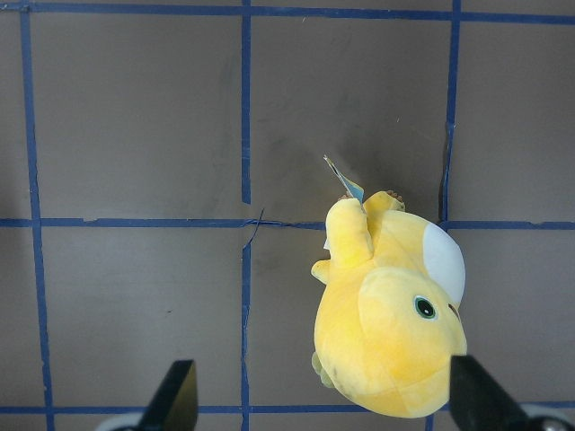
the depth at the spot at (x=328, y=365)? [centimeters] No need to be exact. About 32 cm.
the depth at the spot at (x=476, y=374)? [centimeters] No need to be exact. About 13 cm.
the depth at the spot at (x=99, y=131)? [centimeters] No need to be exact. About 47 cm.
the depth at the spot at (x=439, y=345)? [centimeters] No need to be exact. About 29 cm.
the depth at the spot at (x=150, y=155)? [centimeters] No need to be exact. About 48 cm.
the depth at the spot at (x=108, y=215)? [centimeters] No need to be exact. About 49 cm.
